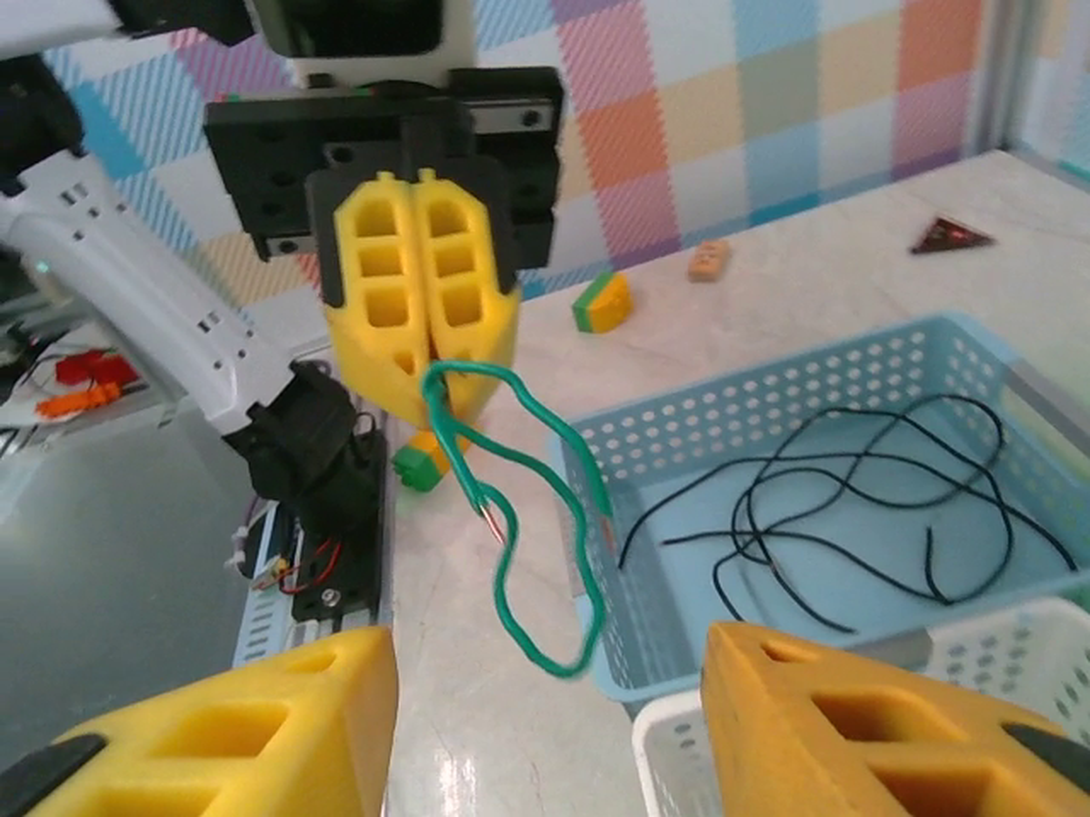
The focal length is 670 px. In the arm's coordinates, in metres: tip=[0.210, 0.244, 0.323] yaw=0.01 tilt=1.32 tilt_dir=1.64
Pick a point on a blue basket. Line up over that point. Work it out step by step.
Blue basket: at (653, 443)
Going straight down, the gripper lands: below the picture
Offset right in the picture: about 0.021 m
Offset up in the picture: about 0.309 m
Picture right, in the arm's axes = (cos(yaw), sin(yaw)) = (cos(0.01), sin(0.01)) = (1.000, 0.010)
Picture up, in the arm's axes = (-sin(yaw), cos(yaw)) = (-0.010, 1.000)
Move = offset right * picture right + offset up * picture up = 0.021 * (1.000, 0.010) + 0.309 * (-0.010, 1.000) = (0.018, 0.309) m
New position = tip + move = (0.210, 0.244) + (0.018, 0.309) = (0.228, 0.553) m
Distance to move = sqrt(0.018^2 + 0.309^2) = 0.310 m
Lined up already (within 0.02 m)? 0.310 >= 0.02, so no
